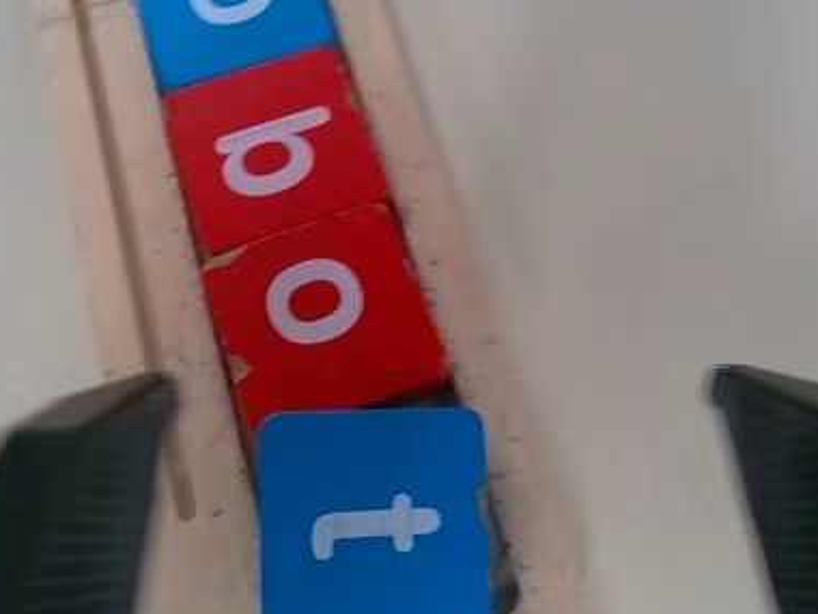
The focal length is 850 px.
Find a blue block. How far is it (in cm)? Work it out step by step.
Position in the image: (373, 531)
Edge pixels: (260, 534), (482, 522)
Apparent size = √((482 - 260)² + (534 - 522)²) = 222 px
Real size ≈ 3.1 cm
Depth = focal length · real size / apparent size = 850 · 3.1 / 222 = 11.9 cm
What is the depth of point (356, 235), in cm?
14.0
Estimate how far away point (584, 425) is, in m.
0.132
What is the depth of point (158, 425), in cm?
9.8
